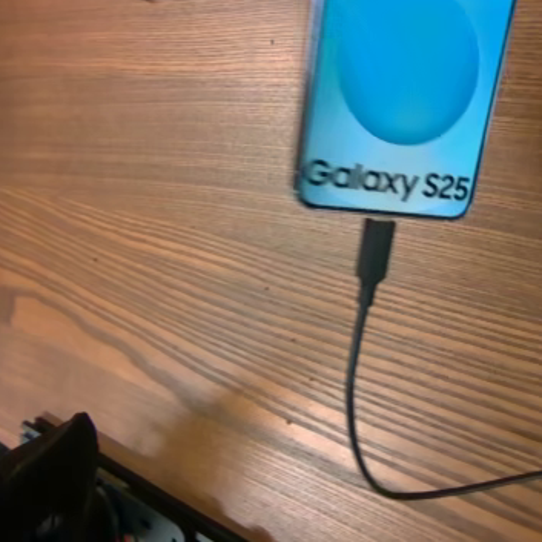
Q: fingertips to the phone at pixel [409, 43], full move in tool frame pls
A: right 2.3 centimetres / up 6.9 centimetres / forward 10.4 centimetres
